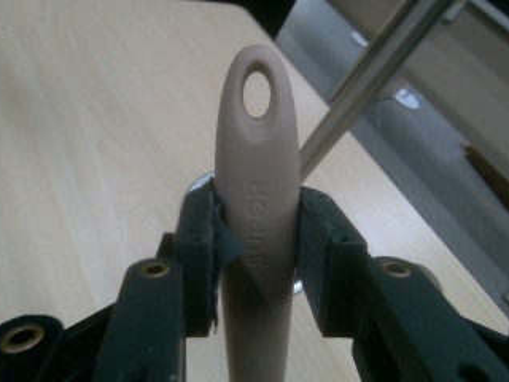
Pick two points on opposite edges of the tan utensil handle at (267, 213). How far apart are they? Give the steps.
True size ~ 2.0 cm
Edges: (225, 213), (296, 213)
Apparent size = 296 - 225 = 71 px
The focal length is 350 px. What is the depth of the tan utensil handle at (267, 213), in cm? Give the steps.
Depth = focal length * true size / apparent size = 350 * 2.0 / 71 = 9.9 cm
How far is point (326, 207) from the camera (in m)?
0.091
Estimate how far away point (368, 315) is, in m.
0.068
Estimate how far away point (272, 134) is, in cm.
9.2
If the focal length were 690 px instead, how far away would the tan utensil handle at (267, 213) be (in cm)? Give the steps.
Depth = focal length * true size / apparent size = 690 * 2.0 / 71 = 19.4 cm
